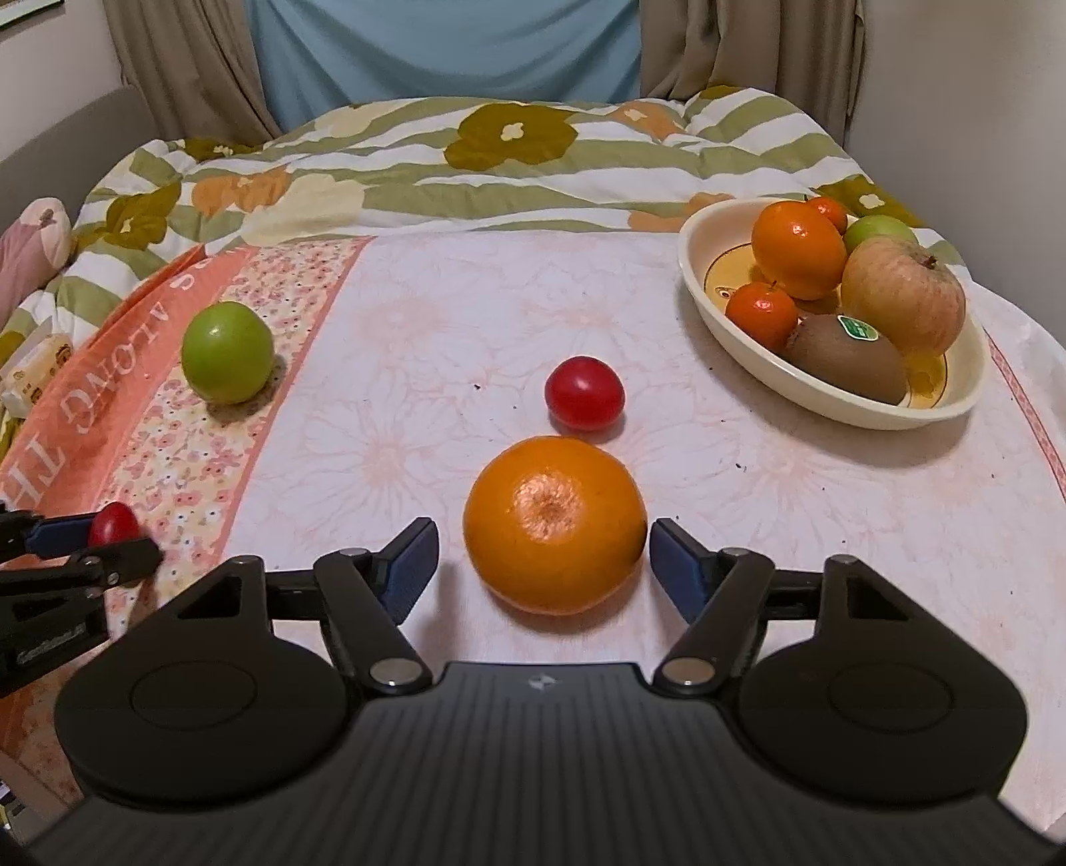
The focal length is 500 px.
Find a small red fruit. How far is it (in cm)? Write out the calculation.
Location: (583, 389)
Edge pixels: (557, 367), (612, 423)
Size in the image = √((612 − 557)² + (423 − 367)²) = 78 px
Physical size ≈ 3.3 cm
Depth = focal length × physical size / size in the image = 500 × 3.3 / 78 = 21.2 cm
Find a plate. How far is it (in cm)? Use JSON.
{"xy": [716, 260], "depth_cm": 28.7}
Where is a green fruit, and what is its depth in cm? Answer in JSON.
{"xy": [227, 347], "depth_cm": 21.0}
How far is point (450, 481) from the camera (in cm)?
20.3
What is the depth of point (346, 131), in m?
1.002
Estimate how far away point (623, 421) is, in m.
0.219
